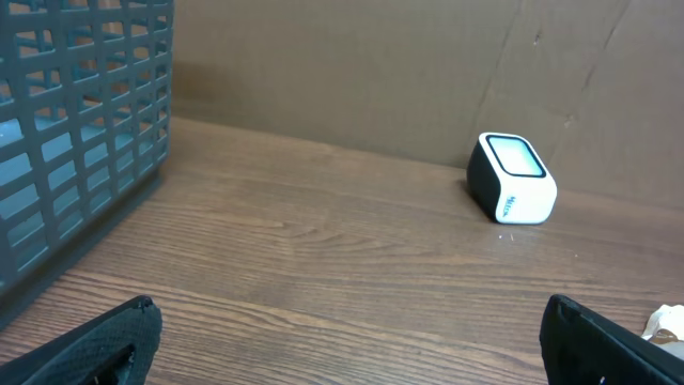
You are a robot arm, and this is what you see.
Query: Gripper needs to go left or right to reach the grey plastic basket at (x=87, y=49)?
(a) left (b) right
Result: a
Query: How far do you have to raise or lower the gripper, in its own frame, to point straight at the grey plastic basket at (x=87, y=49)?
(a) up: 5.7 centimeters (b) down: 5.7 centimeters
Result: a
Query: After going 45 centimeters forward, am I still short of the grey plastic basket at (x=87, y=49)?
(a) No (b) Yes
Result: a
